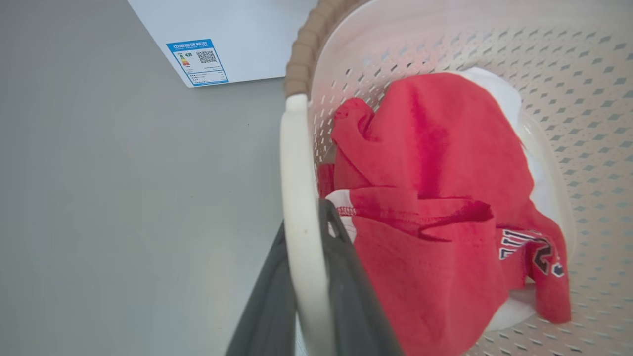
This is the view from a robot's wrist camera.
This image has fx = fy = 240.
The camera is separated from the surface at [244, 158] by 0.439 m.
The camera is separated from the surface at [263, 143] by 0.446 m.
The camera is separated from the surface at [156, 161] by 0.429 m.
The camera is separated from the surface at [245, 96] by 0.465 m.
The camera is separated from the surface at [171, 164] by 0.430 m.
